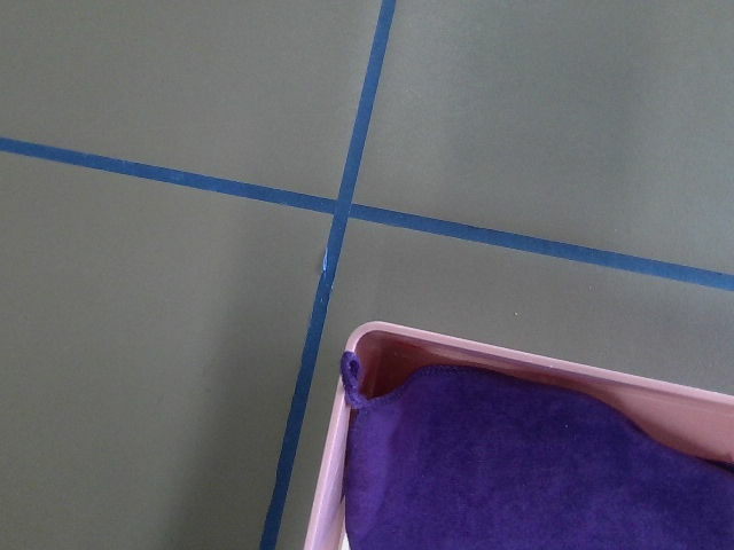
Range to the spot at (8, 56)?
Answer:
Maybe 401 millimeters.
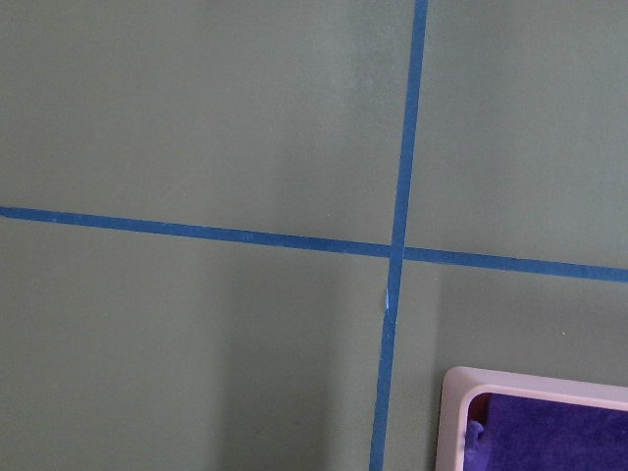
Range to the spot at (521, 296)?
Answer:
Maybe 344 millimeters.
